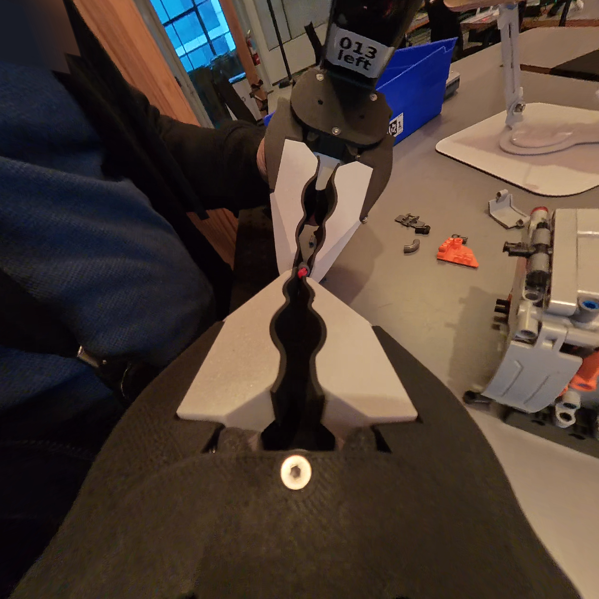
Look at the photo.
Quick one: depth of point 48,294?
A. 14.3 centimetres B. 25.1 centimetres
A
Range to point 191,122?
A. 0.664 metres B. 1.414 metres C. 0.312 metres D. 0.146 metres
A
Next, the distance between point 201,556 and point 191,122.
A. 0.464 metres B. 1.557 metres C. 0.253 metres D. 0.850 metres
D
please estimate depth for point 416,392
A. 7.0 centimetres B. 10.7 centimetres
A
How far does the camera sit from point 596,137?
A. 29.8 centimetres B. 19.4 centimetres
A
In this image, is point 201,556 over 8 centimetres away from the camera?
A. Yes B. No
B
